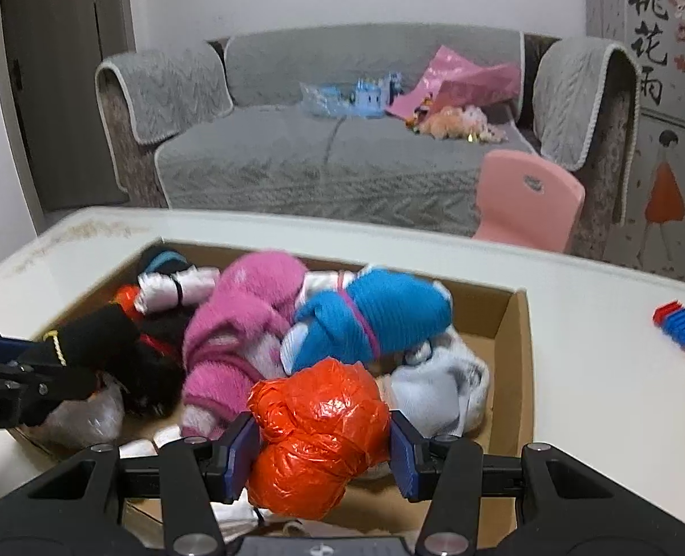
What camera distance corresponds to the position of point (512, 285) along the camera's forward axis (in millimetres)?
372

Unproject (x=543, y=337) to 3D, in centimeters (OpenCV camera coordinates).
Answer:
(16.0, 4.4, 31.0)

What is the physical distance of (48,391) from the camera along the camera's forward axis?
163mm

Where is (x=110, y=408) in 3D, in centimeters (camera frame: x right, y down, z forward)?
(-12.7, 6.9, 20.0)

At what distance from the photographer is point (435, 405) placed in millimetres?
189

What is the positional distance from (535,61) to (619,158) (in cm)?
57.9

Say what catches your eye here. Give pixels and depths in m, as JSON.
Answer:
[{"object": "table", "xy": [609, 368], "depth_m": 0.275}]

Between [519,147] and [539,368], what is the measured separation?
0.911 m

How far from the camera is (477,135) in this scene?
3.541 ft

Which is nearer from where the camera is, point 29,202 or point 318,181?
point 318,181

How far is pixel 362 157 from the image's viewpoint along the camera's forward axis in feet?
3.500

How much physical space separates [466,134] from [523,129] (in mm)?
351

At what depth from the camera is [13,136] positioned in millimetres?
1144

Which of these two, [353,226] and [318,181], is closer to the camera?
[353,226]

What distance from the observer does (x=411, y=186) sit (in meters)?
1.030

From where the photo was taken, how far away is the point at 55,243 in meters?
0.512

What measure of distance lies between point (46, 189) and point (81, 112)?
2.048ft

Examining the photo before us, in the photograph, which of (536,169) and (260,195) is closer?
(536,169)
